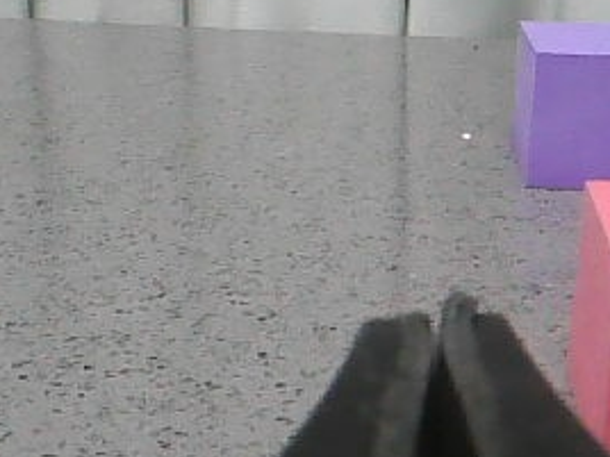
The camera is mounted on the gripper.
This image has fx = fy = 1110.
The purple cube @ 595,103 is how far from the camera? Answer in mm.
450
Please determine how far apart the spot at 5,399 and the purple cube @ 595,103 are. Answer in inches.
10.1
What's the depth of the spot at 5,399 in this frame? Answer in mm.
323
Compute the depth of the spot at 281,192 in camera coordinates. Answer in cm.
46.4
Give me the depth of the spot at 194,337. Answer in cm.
35.3
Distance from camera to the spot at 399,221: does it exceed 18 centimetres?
Yes
